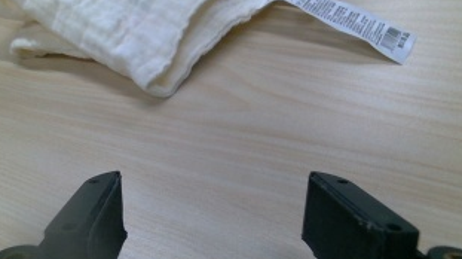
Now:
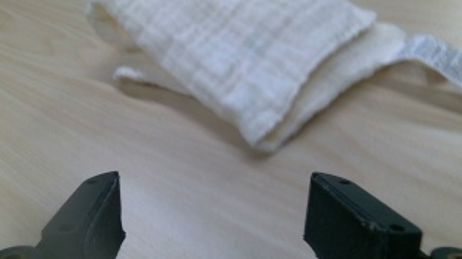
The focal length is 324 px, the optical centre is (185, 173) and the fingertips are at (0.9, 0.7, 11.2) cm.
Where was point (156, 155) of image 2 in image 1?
[58, 116]
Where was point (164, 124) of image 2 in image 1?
[64, 87]
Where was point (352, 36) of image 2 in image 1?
out of view
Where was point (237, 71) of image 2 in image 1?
[124, 25]
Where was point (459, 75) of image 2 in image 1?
[319, 11]
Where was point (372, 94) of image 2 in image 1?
[253, 38]
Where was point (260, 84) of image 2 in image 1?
[147, 34]
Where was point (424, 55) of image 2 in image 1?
out of view
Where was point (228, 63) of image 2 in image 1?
[114, 18]
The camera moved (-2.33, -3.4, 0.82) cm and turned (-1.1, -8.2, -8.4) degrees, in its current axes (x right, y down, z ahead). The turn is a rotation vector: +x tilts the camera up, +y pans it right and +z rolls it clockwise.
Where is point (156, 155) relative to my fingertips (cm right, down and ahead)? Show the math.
Match in image 1: (58, 116)
Lens distortion: small
Without the rotation = (58, 116) rotated by (1.1, 8.2, 8.4) degrees = (118, 98)
Disparity in y = 98 - 155 = -57 px
Pixels from centre = 98 - 173 = -75 px
Depth = (focal length · move down - pixels from centre · move ahead) / disparity = (324 · (-3.4) - (-75) · 0.82) / (-57) = (-1101.6 - (-61.5)) / (-57) = -1040.1 / (-57) = 18.2 cm
Right of the camera = (x - centre x) · depth / focal length = (156 - 185) · 18.2 / 324 = -1.6 cm
Down from the camera = (y - centre y) · depth / focal length = (155 - 173) · 18.2 / 324 = -1.0 cm
Offset = (right, down, depth) - fingertips = (-1.6, -1.0, 18.2) - (0.9, 0.7, 11.2) = (-2.5, -1.7, 7.0) cm
Between the fingers? no
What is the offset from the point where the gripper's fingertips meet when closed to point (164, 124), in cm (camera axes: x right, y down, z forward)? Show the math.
Match in image 1: (64, 87)
Lens distortion: small
Without the rotation = (64, 87) rotated by (1.1, 8.2, 8.4) degrees = (127, 71)
Disparity in y = 71 - 124 = -53 px
Pixels from centre = 71 - 173 = -102 px
Depth = (focal length · move down - pixels from centre · move ahead) / disparity = (324 · (-3.4) - (-102) · 0.82) / (-53) = (-1101.6 - (-83.64)) / (-53) = -1017.96 / (-53) = 19.2 cm
Right of the camera = (x - centre x) · depth / focal length = (164 - 185) · 19.2 / 324 = -1.2 cm
Down from the camera = (y - centre y) · depth / focal length = (124 - 173) · 19.2 / 324 = -2.9 cm
Offset = (right, down, depth) - fingertips = (-1.2, -2.9, 19.2) - (0.9, 0.7, 11.2) = (-2.1, -3.6, 8.0) cm
Between the fingers? no
